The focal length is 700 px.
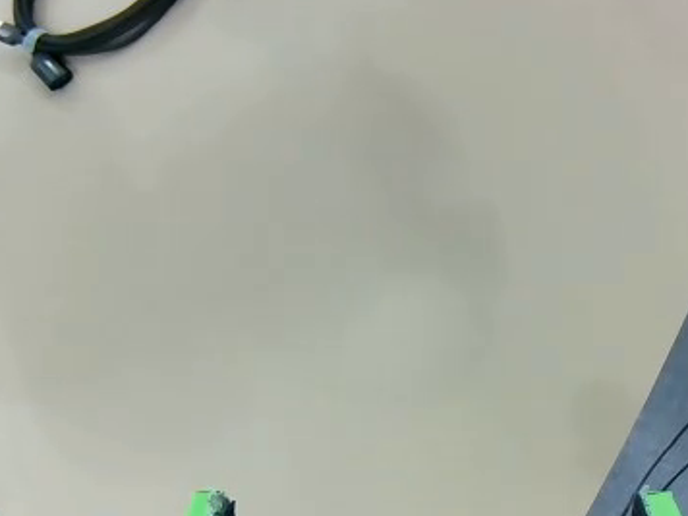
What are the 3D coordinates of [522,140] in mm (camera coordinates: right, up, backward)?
(91, 62, -351)

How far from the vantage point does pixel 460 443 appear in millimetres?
320

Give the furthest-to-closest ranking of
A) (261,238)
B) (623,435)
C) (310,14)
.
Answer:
(310,14) → (261,238) → (623,435)

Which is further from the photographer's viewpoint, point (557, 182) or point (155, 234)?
point (155, 234)

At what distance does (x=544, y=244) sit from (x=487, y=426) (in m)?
0.093

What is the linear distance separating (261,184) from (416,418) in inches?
5.85

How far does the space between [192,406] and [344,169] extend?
0.147 m

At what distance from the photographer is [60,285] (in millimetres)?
389

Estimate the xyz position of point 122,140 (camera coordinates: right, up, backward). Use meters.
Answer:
(-0.133, 0.072, -0.404)

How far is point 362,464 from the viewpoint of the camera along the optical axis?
0.327 metres

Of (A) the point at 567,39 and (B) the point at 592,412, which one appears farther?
(A) the point at 567,39

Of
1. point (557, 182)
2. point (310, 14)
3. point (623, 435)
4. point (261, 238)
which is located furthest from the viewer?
point (310, 14)

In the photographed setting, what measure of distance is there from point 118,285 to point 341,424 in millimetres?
149

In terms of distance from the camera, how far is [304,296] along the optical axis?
355mm

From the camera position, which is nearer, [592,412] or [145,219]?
[592,412]

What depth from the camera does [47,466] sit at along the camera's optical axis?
364 millimetres

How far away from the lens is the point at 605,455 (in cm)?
30.4

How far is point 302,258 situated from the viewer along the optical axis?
360mm

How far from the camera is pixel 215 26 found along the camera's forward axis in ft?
1.350

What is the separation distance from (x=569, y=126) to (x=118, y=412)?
283 mm

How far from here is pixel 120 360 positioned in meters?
0.369

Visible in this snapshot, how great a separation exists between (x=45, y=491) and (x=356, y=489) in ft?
0.600

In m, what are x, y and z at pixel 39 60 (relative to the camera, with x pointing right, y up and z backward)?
(-0.201, 0.132, -0.420)
